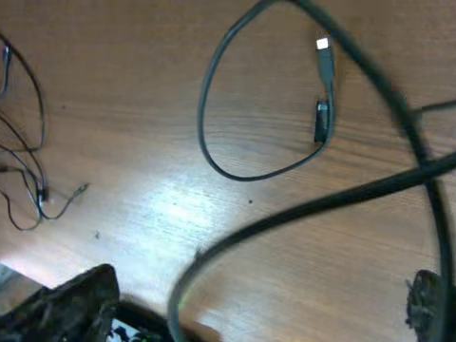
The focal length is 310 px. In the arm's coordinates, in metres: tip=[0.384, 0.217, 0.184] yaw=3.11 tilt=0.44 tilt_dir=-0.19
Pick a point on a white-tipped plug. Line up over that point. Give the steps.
White-tipped plug: at (323, 44)
Spot straight below the gripper: (365, 140)
Gap right in the picture ~ -0.039 m
Gap up in the picture ~ 0.074 m
Picture right, in the arm's axes = (cos(yaw), sin(yaw)) = (cos(3.11), sin(3.11)) = (-1.000, 0.032)
Picture up, in the arm's axes = (-sin(yaw), cos(yaw)) = (-0.032, -1.000)
Move = gap right * picture right + gap up * picture up = -0.039 * (-1.000, 0.032) + 0.074 * (-0.032, -1.000) = (0.037, -0.075) m
Target = tip + move = (0.384, 0.217) + (0.037, -0.075) = (0.421, 0.142) m
Distance to move = sqrt(0.037**2 + (-0.075)**2) = 0.084 m
Already lined up (within 0.02 m)? 0.084 >= 0.02, so no
